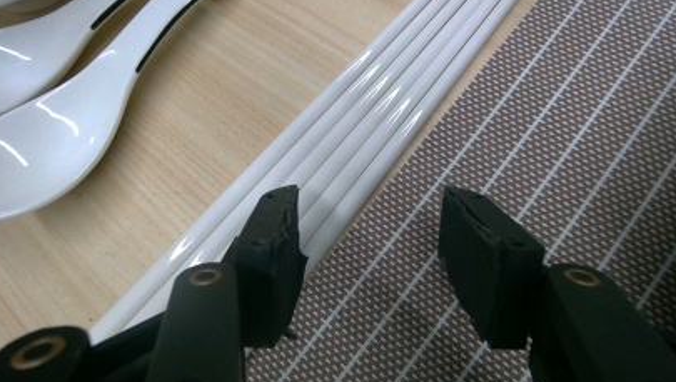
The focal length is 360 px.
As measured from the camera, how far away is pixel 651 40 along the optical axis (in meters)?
0.120

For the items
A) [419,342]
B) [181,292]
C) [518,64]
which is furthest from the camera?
[518,64]

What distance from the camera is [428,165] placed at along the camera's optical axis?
11.8 cm

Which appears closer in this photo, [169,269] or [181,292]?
[181,292]

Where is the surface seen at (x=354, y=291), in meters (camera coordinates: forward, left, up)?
(0.110, -0.005, -0.030)

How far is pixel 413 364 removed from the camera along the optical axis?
0.102 meters

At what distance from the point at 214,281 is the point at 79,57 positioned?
0.443 feet

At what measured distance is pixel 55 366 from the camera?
4.9 centimetres

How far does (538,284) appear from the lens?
0.218 feet

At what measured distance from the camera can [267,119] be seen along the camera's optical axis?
0.130 metres

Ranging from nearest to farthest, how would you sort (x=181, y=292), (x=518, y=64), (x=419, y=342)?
(x=181, y=292) < (x=419, y=342) < (x=518, y=64)

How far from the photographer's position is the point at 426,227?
0.112 m

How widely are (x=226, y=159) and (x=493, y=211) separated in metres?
0.089

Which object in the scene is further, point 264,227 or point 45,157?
point 45,157

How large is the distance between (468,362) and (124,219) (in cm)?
12.0

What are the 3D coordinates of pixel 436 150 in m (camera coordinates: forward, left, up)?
(0.119, -0.032, 0.013)

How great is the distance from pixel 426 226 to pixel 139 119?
112 millimetres

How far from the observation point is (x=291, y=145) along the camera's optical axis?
0.123 meters

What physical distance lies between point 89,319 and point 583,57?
0.610 ft

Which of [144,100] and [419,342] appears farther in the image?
[144,100]

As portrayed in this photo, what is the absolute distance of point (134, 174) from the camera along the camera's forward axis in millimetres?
130

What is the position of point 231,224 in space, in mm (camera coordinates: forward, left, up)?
(117, 35, -11)

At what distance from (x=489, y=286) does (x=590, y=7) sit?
117 millimetres
